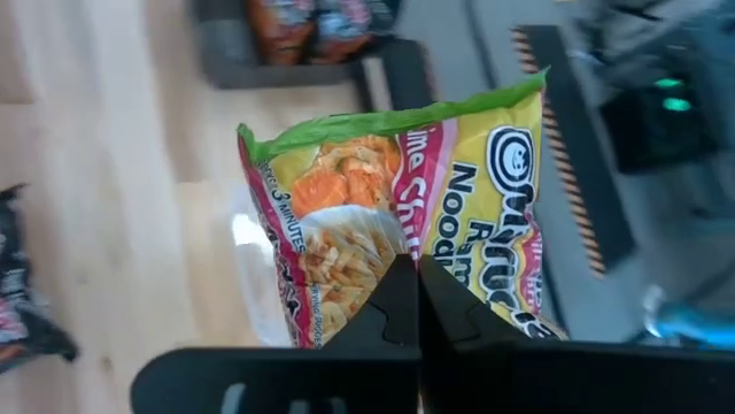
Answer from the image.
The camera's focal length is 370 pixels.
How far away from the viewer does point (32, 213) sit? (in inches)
About 12 inches.
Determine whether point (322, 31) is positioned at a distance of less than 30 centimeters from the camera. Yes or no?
no
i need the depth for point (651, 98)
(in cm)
Estimated at 204 centimeters.
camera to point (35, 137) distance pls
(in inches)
Close to 12 inches.
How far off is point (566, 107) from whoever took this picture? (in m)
2.07 meters, roughly.
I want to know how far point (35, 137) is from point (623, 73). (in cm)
It's about 288 centimeters.
